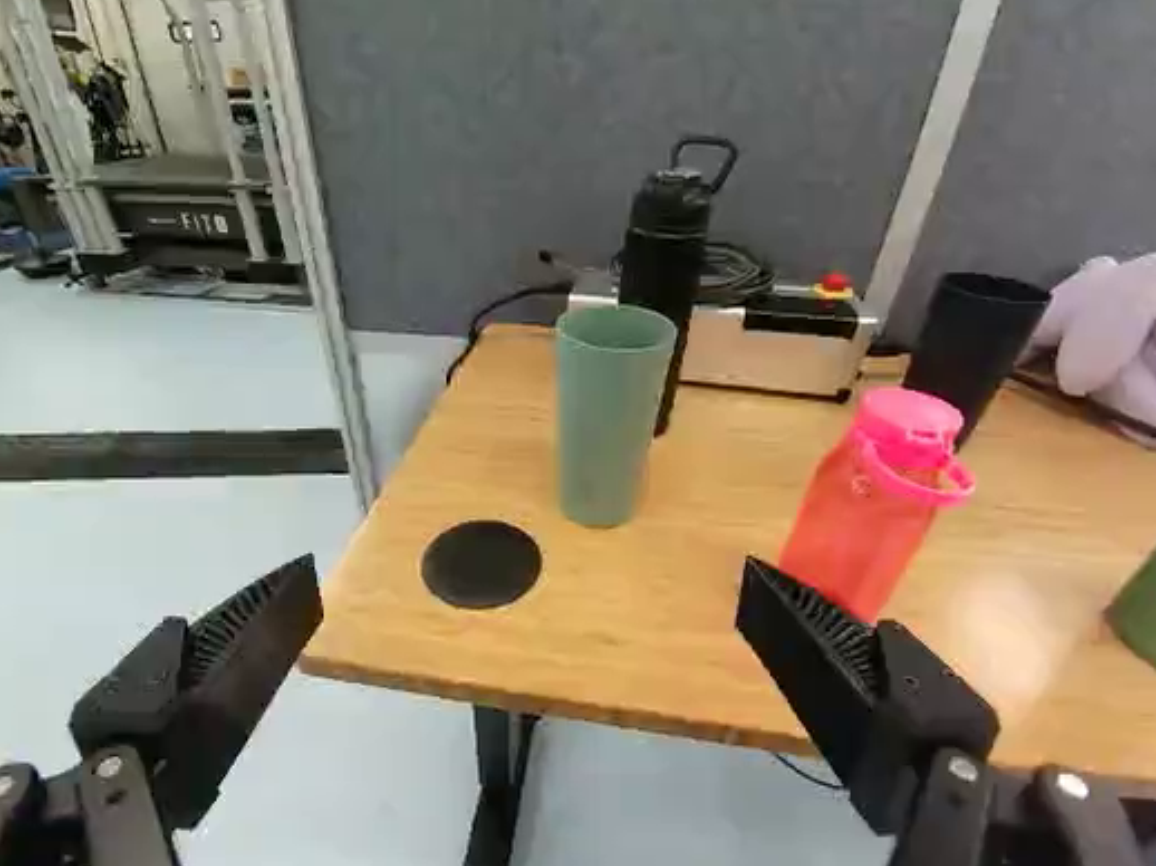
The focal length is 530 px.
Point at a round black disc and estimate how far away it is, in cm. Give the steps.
Position in the image: (478, 565)
Endpoints: (422, 564), (541, 564)
Size in the image = 541 - 422 = 119 px
True size: about 9.2 cm
Distance from the camera = focal length * true size / size in the image = 530 * 9.2 / 119 = 41.0 cm
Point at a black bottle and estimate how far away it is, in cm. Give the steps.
Position in the image: (661, 257)
Endpoints: (622, 268), (697, 288)
Size in the image = sqrt((697 - 622)^2 + (288 - 268)^2) = 78 px
True size: about 7.1 cm
Distance from the camera = focal length * true size / size in the image = 530 * 7.1 / 78 = 48.2 cm
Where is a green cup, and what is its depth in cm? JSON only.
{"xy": [608, 420], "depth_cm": 39.0}
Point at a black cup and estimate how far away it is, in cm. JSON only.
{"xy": [985, 315], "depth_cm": 46.2}
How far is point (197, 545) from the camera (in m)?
1.374
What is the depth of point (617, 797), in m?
0.882
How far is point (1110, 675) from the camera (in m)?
0.336
